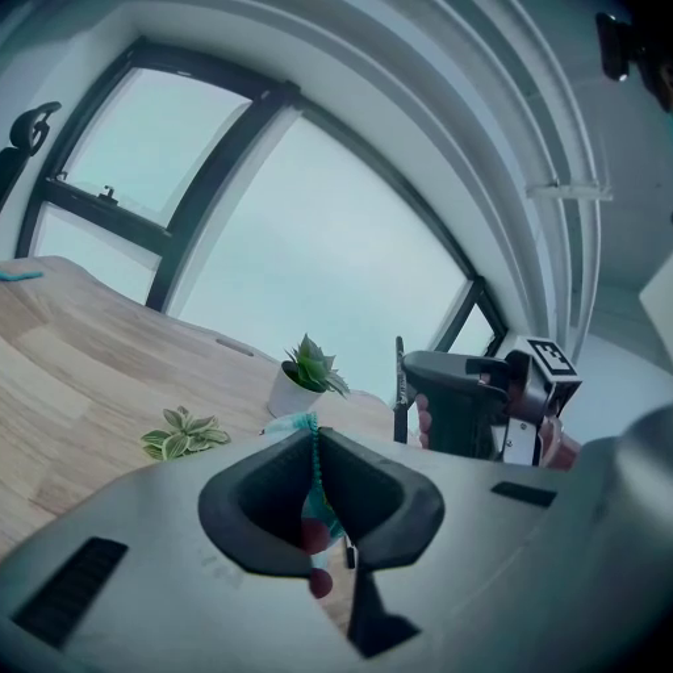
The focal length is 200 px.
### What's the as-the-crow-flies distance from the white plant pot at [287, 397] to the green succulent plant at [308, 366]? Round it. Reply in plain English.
From the white plant pot at [287, 397] to the green succulent plant at [308, 366] it is 7 cm.

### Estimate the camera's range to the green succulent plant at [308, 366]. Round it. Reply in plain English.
The estimated depth of the green succulent plant at [308, 366] from the camera is 38 cm.

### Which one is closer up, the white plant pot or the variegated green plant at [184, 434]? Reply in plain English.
The white plant pot and the variegated green plant at [184, 434] differ in depth, and the closer of them is the variegated green plant.

